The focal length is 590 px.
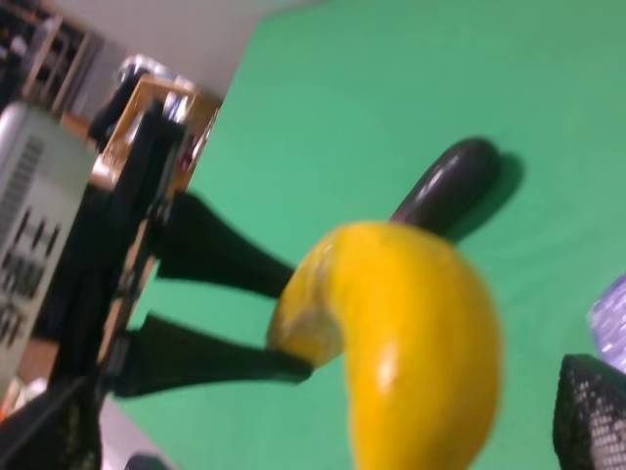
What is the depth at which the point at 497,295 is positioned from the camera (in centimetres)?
44.7

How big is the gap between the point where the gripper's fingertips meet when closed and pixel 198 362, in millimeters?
126

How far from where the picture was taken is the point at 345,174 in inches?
25.59

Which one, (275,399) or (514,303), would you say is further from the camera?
(275,399)

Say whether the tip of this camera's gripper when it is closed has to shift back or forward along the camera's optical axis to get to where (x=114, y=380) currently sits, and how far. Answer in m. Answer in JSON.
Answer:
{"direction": "forward", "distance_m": 0.103}

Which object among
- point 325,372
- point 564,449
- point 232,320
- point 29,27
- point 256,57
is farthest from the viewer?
point 29,27

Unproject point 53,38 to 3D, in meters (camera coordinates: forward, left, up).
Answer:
(4.735, 2.045, 1.593)

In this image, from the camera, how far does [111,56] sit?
16.432 feet

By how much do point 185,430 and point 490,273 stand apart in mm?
423

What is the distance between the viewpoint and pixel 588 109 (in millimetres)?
446

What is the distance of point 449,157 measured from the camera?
49.2 centimetres

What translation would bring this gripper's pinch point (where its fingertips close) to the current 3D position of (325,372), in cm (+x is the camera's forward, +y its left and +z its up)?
(44.0, -0.9, -9.6)

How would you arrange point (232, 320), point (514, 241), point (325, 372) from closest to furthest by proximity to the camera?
point (514, 241)
point (325, 372)
point (232, 320)

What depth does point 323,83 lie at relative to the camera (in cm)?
75.8

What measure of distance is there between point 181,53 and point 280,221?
0.78 meters

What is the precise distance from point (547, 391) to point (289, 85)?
0.57 meters

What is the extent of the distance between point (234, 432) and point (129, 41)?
3.424ft

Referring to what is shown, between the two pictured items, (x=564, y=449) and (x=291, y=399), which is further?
(x=291, y=399)

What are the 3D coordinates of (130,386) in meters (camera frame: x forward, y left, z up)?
(0.225, 0.068, -0.056)

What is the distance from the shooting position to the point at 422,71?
61.6 centimetres

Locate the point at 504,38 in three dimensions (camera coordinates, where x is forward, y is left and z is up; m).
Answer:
(0.545, -0.177, 0.183)

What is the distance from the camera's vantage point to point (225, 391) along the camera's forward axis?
67.2 centimetres

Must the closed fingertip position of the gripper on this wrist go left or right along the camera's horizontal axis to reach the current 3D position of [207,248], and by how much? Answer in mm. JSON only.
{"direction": "left", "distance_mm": 52}

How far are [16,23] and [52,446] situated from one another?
5302 mm

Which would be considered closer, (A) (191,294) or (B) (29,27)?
(A) (191,294)

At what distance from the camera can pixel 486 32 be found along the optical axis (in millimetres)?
566

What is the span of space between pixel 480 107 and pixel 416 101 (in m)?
0.09
